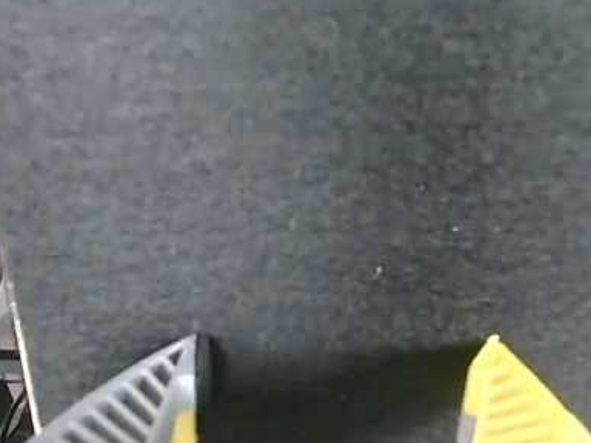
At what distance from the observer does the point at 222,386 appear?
4.79 inches

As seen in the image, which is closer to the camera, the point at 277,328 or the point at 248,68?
the point at 248,68

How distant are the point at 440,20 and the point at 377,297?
0.04 m

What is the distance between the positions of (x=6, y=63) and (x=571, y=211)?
8.2cm

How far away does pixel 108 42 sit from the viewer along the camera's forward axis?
0.295 ft

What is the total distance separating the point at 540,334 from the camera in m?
0.12

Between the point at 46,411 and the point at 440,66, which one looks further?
the point at 46,411

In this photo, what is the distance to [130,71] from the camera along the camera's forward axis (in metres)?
0.09

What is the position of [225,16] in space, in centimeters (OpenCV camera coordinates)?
(-0.9, -2.6, 9.0)

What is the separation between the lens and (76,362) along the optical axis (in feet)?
0.38

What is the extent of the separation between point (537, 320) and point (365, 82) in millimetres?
52

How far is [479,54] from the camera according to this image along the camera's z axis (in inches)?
3.65

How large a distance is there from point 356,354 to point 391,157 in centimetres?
3.8

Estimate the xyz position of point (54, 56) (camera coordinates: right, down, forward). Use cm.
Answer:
(-3.1, -2.1, 8.9)

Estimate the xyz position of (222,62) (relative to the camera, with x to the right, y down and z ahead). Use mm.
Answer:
(-10, -21, 92)

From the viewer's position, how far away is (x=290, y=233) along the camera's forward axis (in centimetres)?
10.6

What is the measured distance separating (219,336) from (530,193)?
0.05 meters

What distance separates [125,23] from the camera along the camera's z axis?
0.293ft

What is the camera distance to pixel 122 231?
0.10 metres
